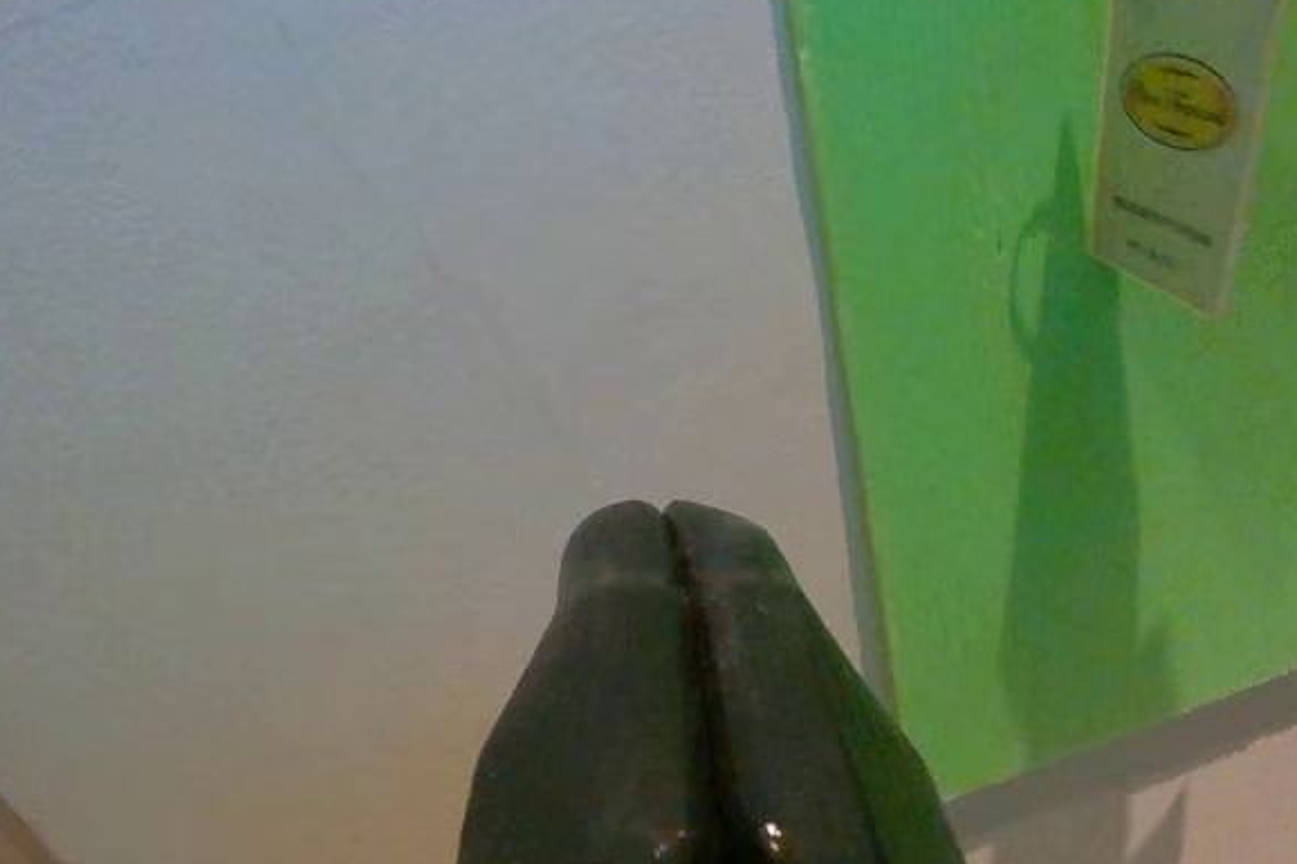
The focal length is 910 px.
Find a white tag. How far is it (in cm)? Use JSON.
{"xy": [1179, 115], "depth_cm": 23.2}
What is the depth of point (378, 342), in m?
0.25
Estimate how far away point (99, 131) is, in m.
0.22
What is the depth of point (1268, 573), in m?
0.34
